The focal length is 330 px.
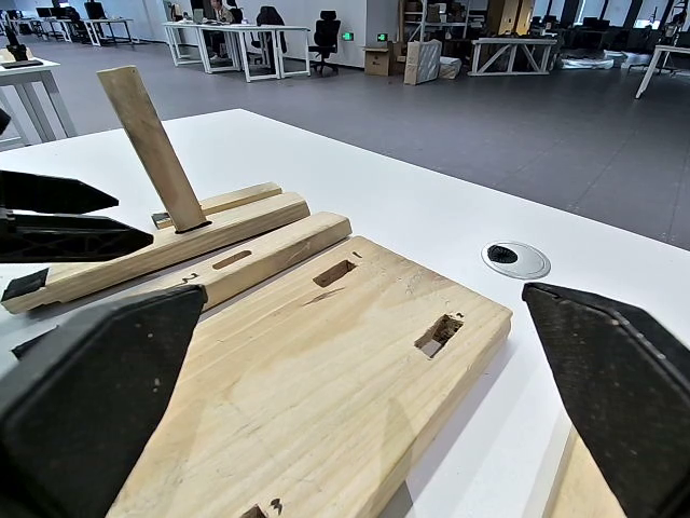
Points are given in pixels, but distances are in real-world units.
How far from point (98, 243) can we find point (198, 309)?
0.563 ft

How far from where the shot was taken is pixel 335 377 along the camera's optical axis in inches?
6.64

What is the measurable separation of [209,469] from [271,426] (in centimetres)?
2.8

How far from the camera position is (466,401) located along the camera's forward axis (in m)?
0.185

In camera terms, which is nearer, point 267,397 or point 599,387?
point 599,387

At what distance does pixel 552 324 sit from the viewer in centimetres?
8.2

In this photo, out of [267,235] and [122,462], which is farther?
[267,235]

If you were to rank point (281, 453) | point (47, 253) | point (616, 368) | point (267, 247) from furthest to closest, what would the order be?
point (267, 247)
point (47, 253)
point (281, 453)
point (616, 368)

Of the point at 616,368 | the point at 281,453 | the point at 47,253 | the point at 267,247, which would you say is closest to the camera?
the point at 616,368

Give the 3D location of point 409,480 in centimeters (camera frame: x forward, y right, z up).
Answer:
(15.4, 2.5, -9.6)

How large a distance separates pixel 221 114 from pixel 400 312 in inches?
26.64

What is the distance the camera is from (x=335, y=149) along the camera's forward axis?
52.7cm

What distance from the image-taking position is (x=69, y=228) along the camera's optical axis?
193 millimetres

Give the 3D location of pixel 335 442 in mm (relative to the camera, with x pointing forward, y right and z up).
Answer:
(143, -9, -73)

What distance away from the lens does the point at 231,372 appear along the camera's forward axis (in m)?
0.172

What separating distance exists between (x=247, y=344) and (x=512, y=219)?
0.977 ft

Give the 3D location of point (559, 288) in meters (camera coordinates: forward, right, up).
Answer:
(0.084, 0.052, -0.003)

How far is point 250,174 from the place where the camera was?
17.59 inches

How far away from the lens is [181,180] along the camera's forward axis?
0.266 metres

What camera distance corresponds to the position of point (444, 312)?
206 millimetres

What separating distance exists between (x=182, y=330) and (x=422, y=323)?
0.143 meters

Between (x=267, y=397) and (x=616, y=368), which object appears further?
(x=267, y=397)

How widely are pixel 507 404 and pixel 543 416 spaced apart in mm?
19
